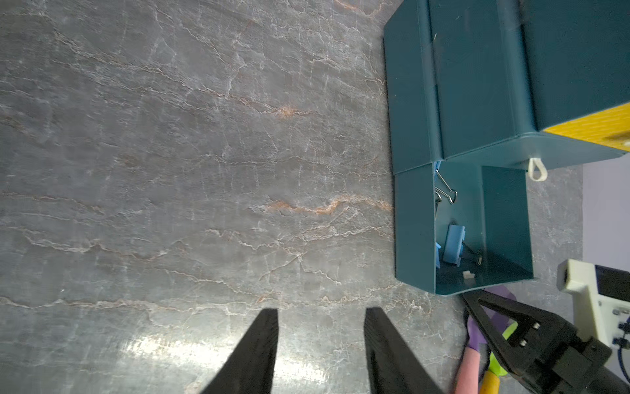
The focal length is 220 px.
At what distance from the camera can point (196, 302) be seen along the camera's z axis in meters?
0.197

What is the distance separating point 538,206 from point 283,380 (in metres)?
0.534

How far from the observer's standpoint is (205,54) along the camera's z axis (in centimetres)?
22.5

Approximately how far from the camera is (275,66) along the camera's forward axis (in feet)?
0.829

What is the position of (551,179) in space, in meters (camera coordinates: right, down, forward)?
(0.492, -0.030, 0.463)

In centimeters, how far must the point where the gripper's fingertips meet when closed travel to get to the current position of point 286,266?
14.1

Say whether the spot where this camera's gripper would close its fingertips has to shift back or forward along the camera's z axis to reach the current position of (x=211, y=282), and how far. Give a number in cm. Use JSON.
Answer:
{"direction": "forward", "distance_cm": 10.8}

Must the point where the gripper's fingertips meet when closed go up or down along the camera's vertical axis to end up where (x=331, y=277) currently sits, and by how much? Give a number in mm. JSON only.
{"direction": "down", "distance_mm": 37}

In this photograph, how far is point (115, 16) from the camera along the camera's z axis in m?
0.199

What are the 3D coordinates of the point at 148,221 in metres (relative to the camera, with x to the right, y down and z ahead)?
(-0.145, 0.022, 0.190)

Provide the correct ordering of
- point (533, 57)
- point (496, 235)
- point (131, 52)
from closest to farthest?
point (533, 57) < point (131, 52) < point (496, 235)

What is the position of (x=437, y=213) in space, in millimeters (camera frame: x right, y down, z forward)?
(175, 26, 321)

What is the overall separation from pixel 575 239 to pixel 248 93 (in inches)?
27.61

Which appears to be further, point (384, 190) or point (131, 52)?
point (384, 190)

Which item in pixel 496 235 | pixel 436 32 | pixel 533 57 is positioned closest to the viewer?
pixel 533 57

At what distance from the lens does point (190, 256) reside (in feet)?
0.652

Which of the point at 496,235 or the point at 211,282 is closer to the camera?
the point at 211,282

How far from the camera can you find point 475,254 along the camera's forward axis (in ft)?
1.114

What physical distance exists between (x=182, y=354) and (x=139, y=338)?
0.036 m

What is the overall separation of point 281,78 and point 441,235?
0.961 ft

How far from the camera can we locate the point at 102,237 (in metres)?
0.177

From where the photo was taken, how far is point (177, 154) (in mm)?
204

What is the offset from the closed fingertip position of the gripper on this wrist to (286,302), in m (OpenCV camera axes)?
(-0.032, 0.054, 0.131)

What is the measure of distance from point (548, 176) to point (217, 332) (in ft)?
2.136

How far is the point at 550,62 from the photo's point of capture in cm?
15.1

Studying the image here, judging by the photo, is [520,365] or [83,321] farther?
[520,365]

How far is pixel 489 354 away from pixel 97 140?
20.94 inches
